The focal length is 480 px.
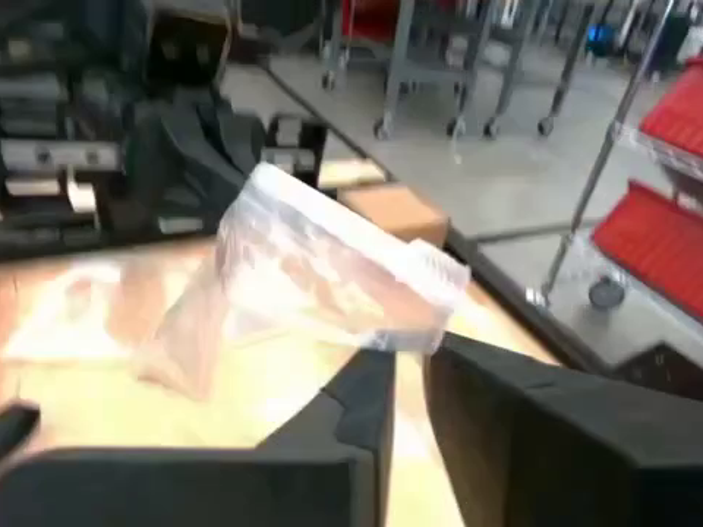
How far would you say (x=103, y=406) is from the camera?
1.215ft

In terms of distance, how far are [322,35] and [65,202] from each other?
458.0 cm

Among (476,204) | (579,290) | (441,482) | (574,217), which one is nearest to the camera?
(441,482)

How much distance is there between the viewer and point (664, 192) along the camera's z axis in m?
1.347

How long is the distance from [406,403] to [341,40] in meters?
4.347

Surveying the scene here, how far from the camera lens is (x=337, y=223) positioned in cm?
10.6

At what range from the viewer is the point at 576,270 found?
1519 millimetres

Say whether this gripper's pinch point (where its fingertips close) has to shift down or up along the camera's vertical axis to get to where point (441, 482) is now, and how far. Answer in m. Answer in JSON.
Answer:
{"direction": "down", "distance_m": 0.144}

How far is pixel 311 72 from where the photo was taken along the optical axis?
4.372 metres

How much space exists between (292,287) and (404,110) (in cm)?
383.1

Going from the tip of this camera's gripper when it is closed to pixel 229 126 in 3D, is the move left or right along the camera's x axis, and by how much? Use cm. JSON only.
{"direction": "left", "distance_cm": 7.8}

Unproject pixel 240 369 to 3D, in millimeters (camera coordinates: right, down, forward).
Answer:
(-97, 93, 417)

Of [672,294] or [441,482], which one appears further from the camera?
[672,294]

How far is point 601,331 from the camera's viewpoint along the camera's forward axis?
161.8 centimetres

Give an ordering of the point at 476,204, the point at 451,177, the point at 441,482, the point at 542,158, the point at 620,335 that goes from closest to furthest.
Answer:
the point at 441,482, the point at 620,335, the point at 476,204, the point at 451,177, the point at 542,158

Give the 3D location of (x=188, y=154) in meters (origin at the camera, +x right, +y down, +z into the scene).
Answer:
(-0.078, -0.052, 0.229)

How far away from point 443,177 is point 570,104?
8.538 ft

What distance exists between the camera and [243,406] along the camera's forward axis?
385mm

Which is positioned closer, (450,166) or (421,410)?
(421,410)

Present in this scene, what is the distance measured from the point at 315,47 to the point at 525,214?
10.559ft

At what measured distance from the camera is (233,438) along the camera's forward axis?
36.0 cm

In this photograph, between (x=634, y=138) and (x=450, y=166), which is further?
(x=450, y=166)

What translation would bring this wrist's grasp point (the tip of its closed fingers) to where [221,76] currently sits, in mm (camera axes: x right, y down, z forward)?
(-88, -127, 167)

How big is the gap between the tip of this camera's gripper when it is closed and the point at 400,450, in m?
0.289

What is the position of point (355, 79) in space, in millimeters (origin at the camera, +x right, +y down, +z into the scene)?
(35, -1663, 4289)

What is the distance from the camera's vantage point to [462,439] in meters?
0.072

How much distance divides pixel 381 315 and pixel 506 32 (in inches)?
142.91
